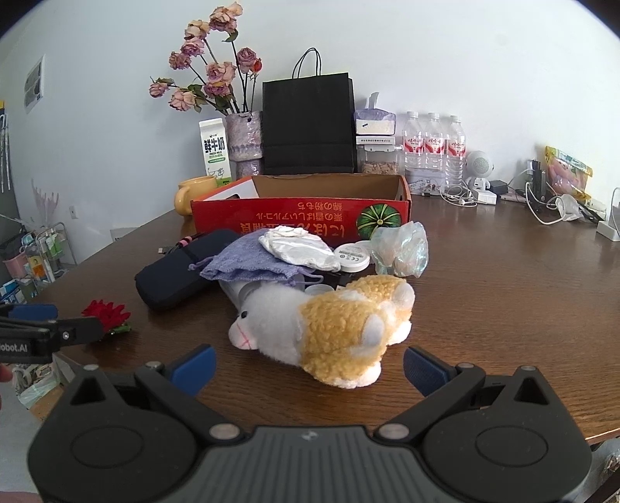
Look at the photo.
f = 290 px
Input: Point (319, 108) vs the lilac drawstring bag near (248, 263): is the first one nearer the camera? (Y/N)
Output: N
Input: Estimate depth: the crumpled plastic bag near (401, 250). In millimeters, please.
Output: 283
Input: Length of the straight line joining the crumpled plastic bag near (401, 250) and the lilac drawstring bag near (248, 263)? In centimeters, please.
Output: 15.2
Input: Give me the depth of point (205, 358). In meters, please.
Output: 0.113
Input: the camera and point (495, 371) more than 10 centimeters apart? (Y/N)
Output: Y
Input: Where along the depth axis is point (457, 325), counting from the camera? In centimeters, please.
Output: 23.7
